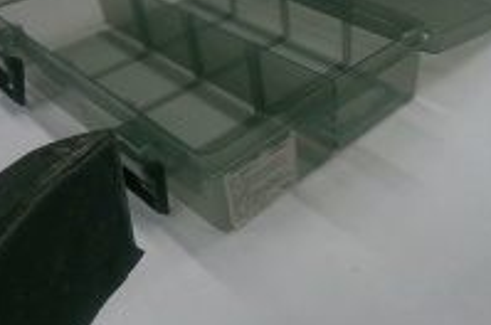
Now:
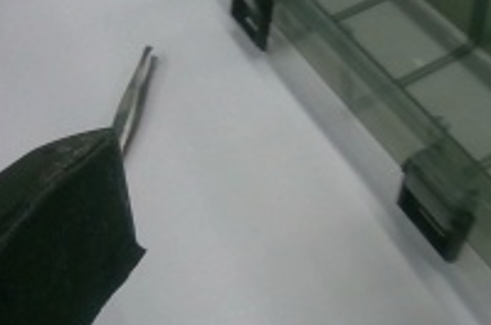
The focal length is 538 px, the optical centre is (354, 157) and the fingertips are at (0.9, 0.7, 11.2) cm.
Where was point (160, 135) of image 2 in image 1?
out of view
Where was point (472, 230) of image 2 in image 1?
[166, 178]
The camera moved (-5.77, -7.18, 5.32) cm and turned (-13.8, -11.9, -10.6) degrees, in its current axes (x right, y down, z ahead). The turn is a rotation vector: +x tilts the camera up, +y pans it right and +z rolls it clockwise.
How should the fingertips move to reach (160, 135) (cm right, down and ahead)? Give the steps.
In image 1: out of view, so can't triangulate
Depth ≈ 20.5 cm
Right of the camera = (x − centre x) × depth / focal length = (160 − 354) × 20.5 / 538 = -7.4 cm
Down from the camera = (y − centre y) × depth / focal length = (135 − 157) × 20.5 / 538 = -0.8 cm
From the fingertips = (right, down, depth) − fingertips = (-7.4, -0.8, 20.5) − (0.9, 0.7, 11.2) = (-8.3, -1.5, 9.3) cm
Is that point where the fingertips would close? no
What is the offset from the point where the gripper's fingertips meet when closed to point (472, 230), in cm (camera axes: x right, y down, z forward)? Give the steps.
In image 1: (166, 178)
Lens distortion: small
With the camera's turn undone = (166, 178) rotated by (13.8, 11.9, 10.6) degrees = (292, 25)
Disparity in y = 25 − 230 = -205 px
Pixels from centre = 25 − 157 = -132 px
Depth = (focal length × move down − pixels from centre × move ahead) / disparity = (538 × (-7.18) − (-132) × 5.32) / (-205) = (-3862.84 − (-702.24)) / (-205) = -3160.6 / (-205) = 15.4 cm
Right of the camera = (x − centre x) × depth / focal length = (472 − 354) × 15.4 / 538 = 3.4 cm
Down from the camera = (y − centre y) × depth / focal length = (230 − 157) × 15.4 / 538 = 2.1 cm
From the fingertips = (right, down, depth) − fingertips = (3.4, 2.1, 15.4) − (0.9, 0.7, 11.2) = (2.5, 1.4, 4.2) cm
Is that point where the fingertips would close? no
